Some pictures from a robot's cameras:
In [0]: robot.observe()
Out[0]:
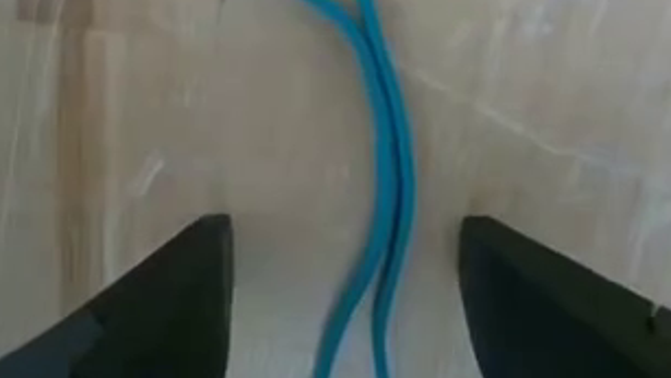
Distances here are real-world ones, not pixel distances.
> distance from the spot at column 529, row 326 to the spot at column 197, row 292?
~39 millimetres
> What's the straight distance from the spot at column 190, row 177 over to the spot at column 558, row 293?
~46 millimetres
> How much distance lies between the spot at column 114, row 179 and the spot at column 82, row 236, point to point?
~10 millimetres
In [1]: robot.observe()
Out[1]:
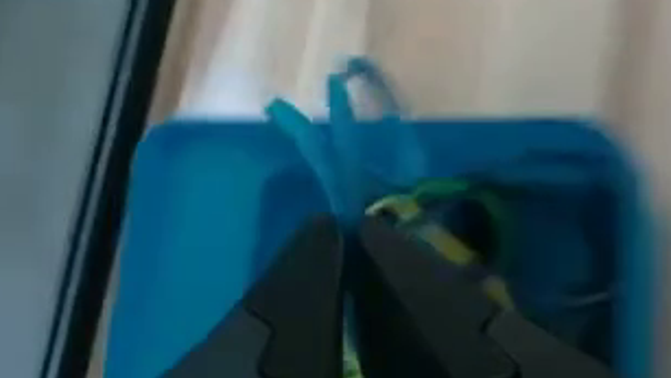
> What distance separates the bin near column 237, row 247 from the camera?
~318 millimetres
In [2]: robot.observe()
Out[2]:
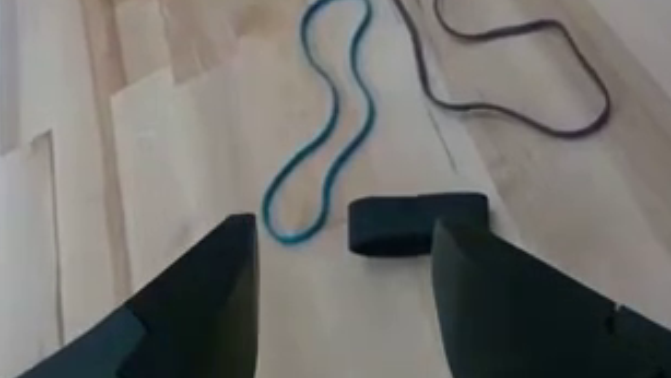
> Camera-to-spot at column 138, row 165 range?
~379 millimetres
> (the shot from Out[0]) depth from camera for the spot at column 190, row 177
~91 millimetres
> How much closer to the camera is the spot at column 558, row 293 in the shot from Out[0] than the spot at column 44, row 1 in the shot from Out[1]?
1849 millimetres
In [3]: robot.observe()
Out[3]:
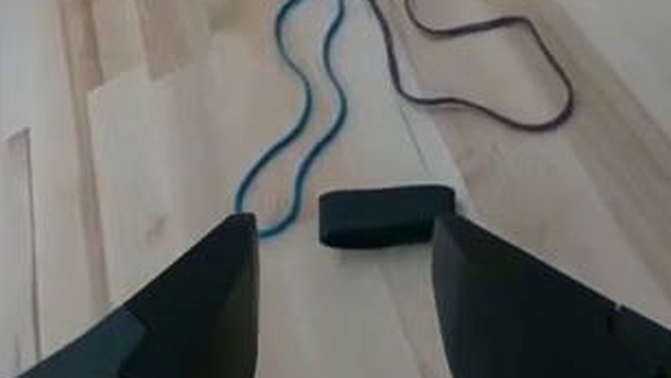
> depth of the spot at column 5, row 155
~416 millimetres
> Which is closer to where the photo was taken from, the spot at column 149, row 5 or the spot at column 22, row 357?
The spot at column 22, row 357
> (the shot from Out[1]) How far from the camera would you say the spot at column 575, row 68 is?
~251 millimetres
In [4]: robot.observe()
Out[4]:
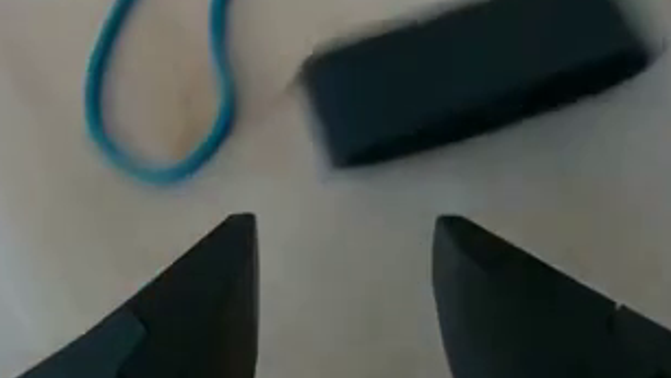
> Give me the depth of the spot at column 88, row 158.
~148 millimetres
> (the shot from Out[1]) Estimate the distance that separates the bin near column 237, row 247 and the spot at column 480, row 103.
~124 millimetres
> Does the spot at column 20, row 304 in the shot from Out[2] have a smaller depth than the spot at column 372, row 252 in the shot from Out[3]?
Nope
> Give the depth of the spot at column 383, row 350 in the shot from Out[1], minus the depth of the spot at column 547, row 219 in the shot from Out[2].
-197 millimetres
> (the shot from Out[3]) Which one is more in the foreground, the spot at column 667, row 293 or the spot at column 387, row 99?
The spot at column 667, row 293
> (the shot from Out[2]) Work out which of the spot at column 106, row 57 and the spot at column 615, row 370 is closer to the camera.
The spot at column 615, row 370
